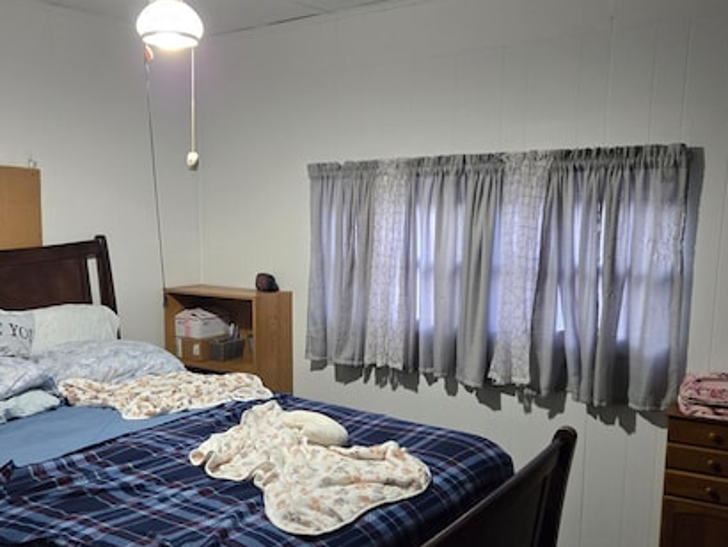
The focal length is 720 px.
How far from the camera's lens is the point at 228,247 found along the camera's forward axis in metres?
4.17

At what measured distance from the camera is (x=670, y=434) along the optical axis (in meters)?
2.69

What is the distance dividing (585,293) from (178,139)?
8.11 ft

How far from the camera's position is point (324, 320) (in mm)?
3756

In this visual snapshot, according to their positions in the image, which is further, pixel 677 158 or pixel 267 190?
pixel 267 190

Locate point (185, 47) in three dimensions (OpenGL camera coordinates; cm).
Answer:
(-55, 69, -221)

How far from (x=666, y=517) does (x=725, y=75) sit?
1.64 meters

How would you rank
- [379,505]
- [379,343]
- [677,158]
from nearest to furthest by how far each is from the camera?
[379,505] → [677,158] → [379,343]

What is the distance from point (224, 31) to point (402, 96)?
3.95ft

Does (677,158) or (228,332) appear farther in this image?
(228,332)

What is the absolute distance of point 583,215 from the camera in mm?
3047

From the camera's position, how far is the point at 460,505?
6.62 ft

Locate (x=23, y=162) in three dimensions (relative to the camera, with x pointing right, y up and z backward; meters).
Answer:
(-1.64, 0.54, -3.39)

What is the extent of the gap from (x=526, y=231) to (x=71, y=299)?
219 centimetres

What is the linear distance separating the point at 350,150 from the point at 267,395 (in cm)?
144

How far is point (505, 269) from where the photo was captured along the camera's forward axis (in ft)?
10.6

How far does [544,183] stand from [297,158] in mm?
1368

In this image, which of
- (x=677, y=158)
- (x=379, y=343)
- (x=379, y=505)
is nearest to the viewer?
(x=379, y=505)

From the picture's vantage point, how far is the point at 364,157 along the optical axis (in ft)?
12.1

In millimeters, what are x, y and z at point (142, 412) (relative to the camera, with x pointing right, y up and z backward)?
(-818, -515, -2569)

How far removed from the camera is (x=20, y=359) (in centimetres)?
269

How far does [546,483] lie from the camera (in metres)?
2.19

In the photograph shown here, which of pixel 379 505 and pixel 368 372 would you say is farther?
pixel 368 372
